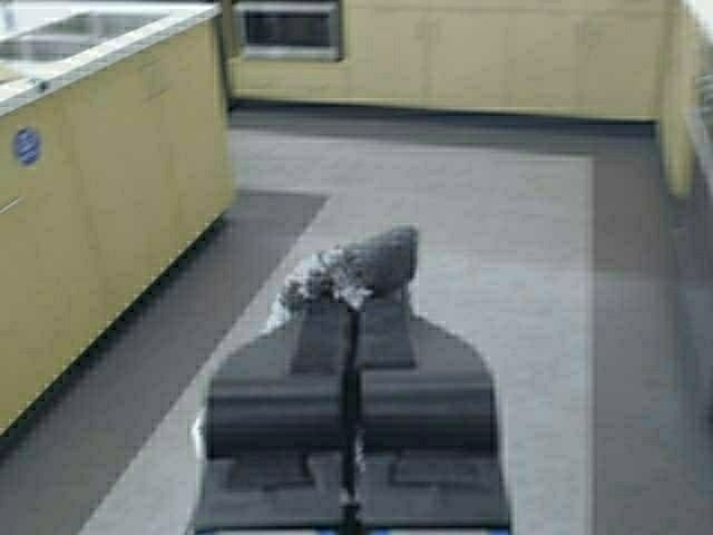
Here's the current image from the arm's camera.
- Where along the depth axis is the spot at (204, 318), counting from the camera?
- The depth is 2.28 metres.
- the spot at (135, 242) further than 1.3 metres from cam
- Yes.
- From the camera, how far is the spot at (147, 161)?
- Depth: 2.18 metres.
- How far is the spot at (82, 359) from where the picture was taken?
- Somewhere near 2.12 metres.
